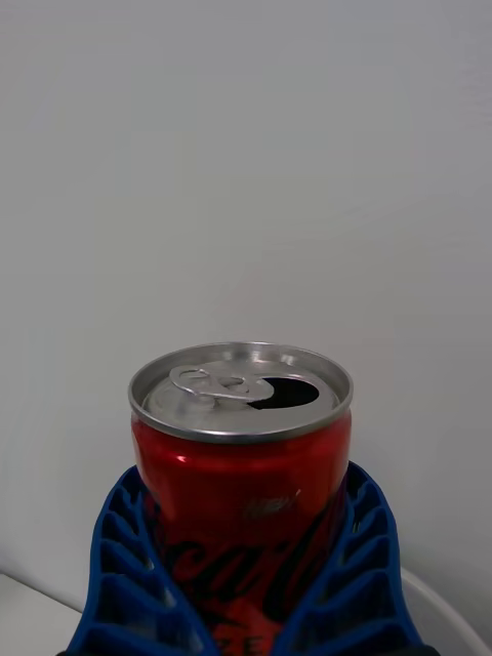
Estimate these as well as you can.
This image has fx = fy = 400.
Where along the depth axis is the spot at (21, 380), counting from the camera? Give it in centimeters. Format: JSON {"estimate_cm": 34.4}
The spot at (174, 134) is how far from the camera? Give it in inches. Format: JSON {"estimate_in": 8.5}
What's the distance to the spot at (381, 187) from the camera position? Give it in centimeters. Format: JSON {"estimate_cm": 18.0}
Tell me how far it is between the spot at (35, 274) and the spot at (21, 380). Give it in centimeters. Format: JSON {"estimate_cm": 10.4}
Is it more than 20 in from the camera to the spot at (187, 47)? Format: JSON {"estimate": false}
